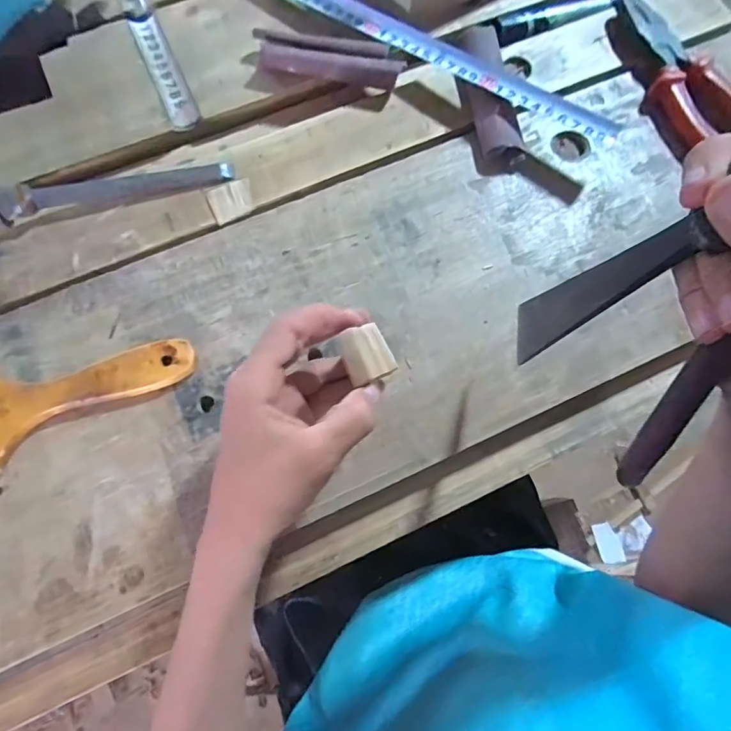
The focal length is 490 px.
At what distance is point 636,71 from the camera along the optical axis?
1.224 feet

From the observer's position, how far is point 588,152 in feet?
1.183

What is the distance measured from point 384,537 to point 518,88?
32.1 cm

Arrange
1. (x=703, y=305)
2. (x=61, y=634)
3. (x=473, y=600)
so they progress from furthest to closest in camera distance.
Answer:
(x=473, y=600) → (x=61, y=634) → (x=703, y=305)

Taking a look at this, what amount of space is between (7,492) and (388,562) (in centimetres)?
35.0

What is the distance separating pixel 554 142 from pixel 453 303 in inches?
6.04

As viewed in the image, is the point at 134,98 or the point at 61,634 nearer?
the point at 61,634

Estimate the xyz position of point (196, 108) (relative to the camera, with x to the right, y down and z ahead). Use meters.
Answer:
(-0.125, -0.190, 0.363)

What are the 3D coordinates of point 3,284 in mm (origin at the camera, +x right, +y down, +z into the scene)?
(-238, -53, 322)

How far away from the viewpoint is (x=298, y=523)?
0.947 feet

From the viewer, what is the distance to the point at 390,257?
0.334 meters

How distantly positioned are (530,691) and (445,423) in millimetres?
142

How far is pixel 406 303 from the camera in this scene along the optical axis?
12.84 inches

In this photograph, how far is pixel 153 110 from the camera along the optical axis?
0.360 metres

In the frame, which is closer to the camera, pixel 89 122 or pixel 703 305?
pixel 703 305

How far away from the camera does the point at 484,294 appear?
32.7 centimetres

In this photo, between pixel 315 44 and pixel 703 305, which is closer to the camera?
pixel 703 305

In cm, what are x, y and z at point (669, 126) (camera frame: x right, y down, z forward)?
(22.4, -17.6, 36.1)

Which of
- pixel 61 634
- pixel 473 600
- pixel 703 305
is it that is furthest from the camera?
pixel 473 600

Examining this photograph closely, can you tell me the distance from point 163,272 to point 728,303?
12.06 inches

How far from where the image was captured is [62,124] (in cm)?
35.8

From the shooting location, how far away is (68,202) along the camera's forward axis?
33.3 cm
